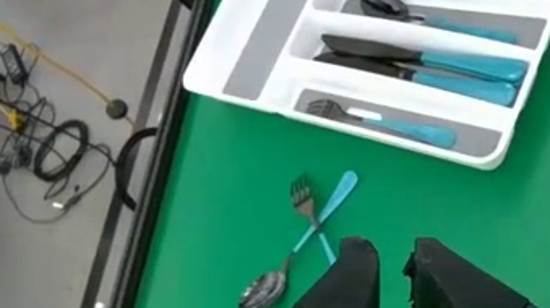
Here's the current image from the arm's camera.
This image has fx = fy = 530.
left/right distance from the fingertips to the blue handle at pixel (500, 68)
Right 0.128 m.
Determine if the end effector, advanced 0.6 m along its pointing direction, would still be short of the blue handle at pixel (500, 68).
No.
